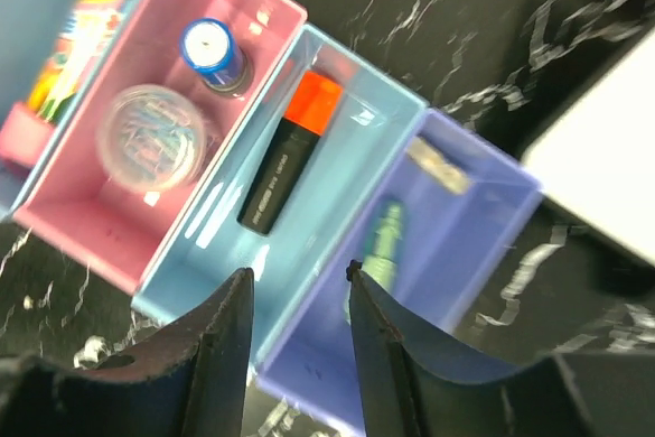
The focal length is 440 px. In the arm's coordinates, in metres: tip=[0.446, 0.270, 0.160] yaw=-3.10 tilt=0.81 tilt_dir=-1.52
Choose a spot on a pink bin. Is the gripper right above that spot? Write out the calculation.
Pink bin: pixel (112, 229)
Going straight down, the gripper lands at: (305, 238)
Error right in the picture ≈ -0.118 m
Error up in the picture ≈ 0.010 m
Picture right, in the arm's axes = (cos(yaw), sin(yaw)) = (cos(-3.10), sin(-3.10)) = (-0.999, -0.042)
Picture up, in the arm's axes = (-sin(yaw), cos(yaw)) = (0.042, -0.999)
Move = error right · picture right + error up · picture up = -0.118 · (-0.999, -0.042) + 0.010 · (0.042, -0.999) = (0.118, -0.005) m
Target = tip + move = (0.446, 0.270) + (0.118, -0.005) = (0.564, 0.265) m
Distance to move = √(0.118² + (-0.005)²) = 0.118 m
Lined up (within 0.02 m)? 0.118 ≥ 0.02, so no
